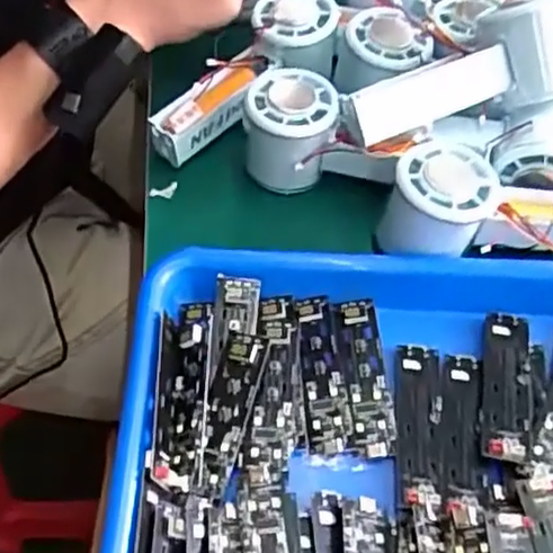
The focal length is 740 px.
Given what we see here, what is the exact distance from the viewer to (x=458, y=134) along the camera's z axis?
1.525ft

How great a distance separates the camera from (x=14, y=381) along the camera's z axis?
2.062 feet

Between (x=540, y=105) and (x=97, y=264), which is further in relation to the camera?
(x=97, y=264)

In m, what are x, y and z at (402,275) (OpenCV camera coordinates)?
(0.071, -0.001, 0.419)

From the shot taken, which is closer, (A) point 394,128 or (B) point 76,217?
(A) point 394,128

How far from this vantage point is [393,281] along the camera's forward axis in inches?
16.53

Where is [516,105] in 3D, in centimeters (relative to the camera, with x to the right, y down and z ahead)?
(15.0, -10.7, 46.7)

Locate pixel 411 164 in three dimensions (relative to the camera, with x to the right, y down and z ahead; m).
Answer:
(0.075, -0.062, 0.416)

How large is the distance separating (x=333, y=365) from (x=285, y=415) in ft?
0.139

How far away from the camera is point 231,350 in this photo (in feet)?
1.252

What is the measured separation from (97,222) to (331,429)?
0.416 metres

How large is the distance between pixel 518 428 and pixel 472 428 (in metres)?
0.022

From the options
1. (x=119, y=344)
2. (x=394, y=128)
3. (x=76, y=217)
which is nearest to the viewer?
(x=394, y=128)

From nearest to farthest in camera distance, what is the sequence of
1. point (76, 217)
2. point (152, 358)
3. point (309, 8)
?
point (152, 358) → point (309, 8) → point (76, 217)

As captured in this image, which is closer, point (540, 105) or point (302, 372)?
point (302, 372)

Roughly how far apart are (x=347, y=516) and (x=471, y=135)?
24.9cm

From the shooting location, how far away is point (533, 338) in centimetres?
42.1

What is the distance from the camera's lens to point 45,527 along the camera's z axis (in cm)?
96.1

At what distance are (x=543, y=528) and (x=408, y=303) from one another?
0.138 m

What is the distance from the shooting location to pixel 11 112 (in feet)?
1.545

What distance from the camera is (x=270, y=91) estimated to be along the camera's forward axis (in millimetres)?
456

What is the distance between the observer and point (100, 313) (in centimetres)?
60.9

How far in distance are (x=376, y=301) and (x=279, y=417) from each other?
0.094 m
